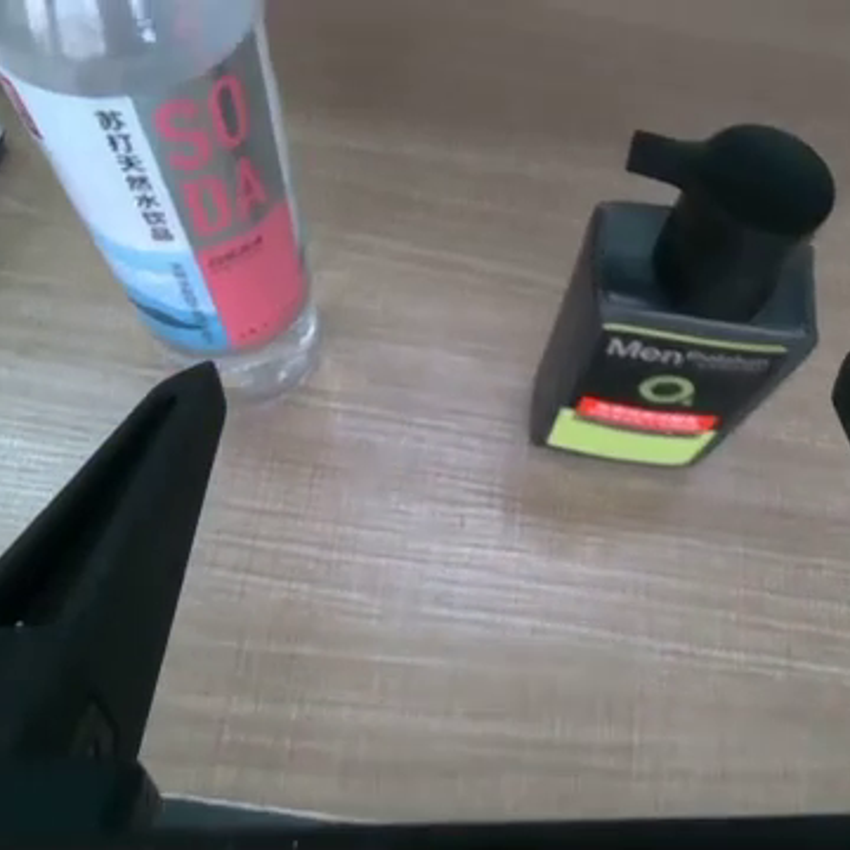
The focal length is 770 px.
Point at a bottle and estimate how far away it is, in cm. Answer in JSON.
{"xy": [685, 331], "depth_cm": 20.4}
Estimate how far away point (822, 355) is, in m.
0.316
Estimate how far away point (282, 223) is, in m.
0.218
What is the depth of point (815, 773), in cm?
25.2
